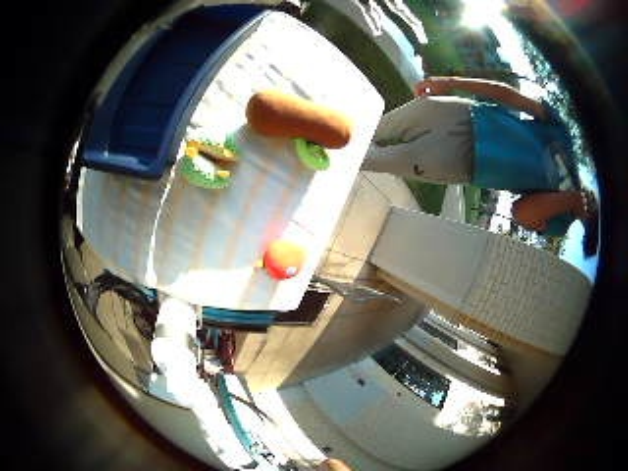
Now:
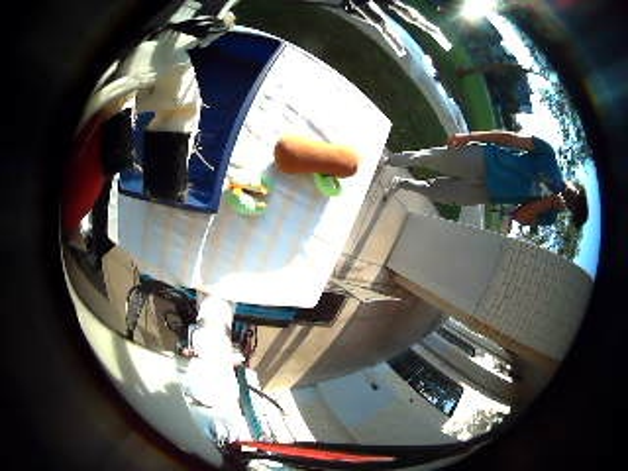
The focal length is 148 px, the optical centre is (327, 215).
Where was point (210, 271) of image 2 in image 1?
[164, 267]
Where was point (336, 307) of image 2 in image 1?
[319, 305]
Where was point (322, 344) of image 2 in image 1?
[306, 343]
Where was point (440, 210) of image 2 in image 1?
[422, 206]
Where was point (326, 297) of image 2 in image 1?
[309, 295]
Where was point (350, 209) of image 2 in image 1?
[338, 191]
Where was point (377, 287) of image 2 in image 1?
[360, 283]
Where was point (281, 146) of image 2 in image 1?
[255, 98]
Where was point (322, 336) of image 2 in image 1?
[305, 335]
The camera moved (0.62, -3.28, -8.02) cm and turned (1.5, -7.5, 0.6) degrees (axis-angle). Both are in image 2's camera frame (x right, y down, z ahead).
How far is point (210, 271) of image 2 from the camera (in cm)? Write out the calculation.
Same point in image 1: (164, 267)
Lens distortion: too large to triangulate
Depth ≈ 29.1 cm
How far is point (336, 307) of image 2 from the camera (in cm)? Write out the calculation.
Same point in image 1: (319, 305)
Lens distortion: too large to triangulate
Depth ≈ 89.5 cm
